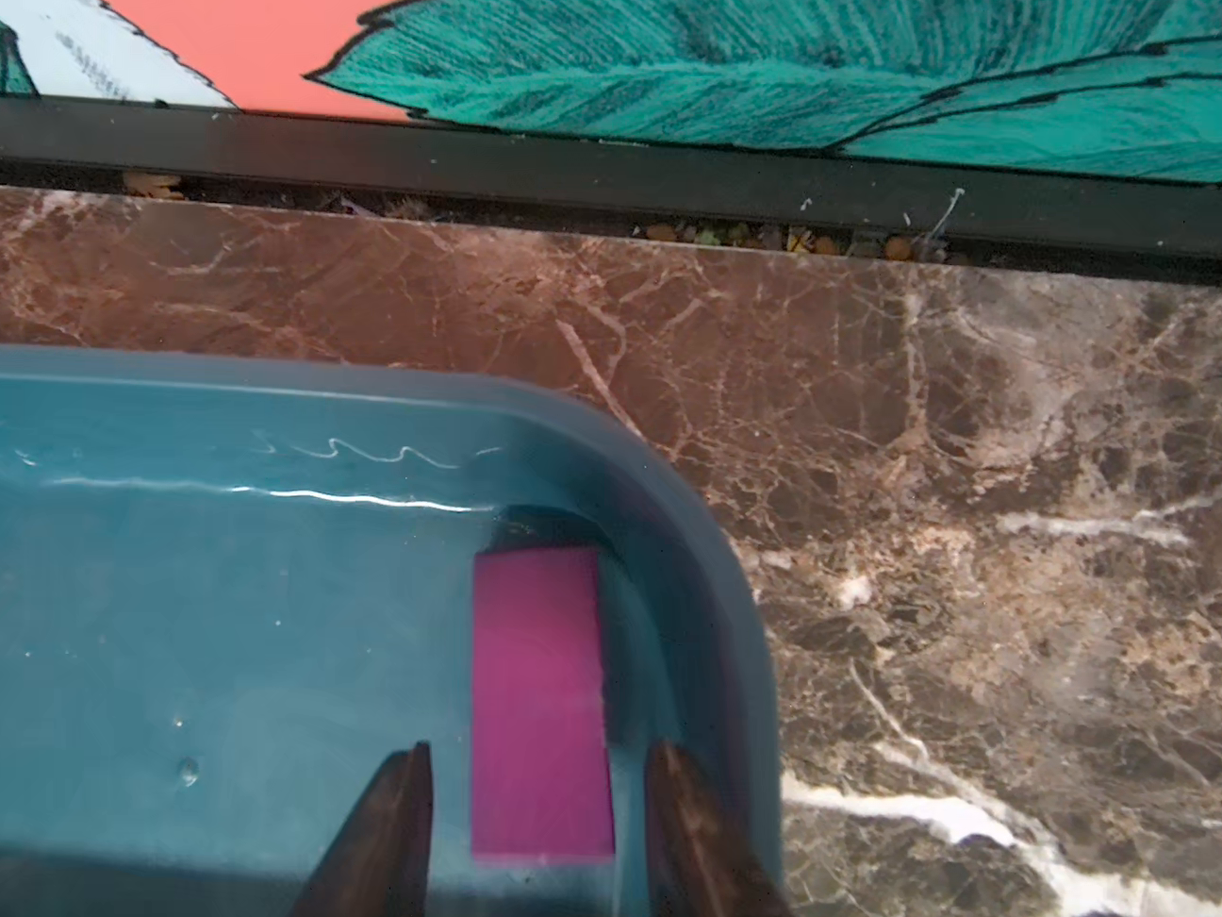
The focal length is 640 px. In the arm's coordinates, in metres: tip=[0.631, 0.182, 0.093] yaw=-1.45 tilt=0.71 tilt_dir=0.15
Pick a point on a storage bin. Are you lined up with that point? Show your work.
Storage bin: at (122, 392)
Where the gripper would land, going straight down: (537, 722)
Error right in the image ≈ -0.073 m
Error up in the image ≈ 0.057 m
Image right, in the arm's axes = (cos(yaw), sin(yaw)) = (cos(-1.45), sin(-1.45)) = (0.121, -0.993)
Image up, in the arm's axes = (-sin(yaw), cos(yaw)) = (0.993, 0.121)
Move = error right × image right + error up × image up = -0.073 × (0.121, -0.993) + 0.057 × (0.993, 0.121) = (0.048, 0.079) m
New position = tip + move = (0.631, 0.182) + (0.048, 0.079) = (0.679, 0.261) m
Length of the move = √(0.048² + 0.079²) = 0.092 m
Lined up (within 0.02 m)? 0.092 ≥ 0.02, so no
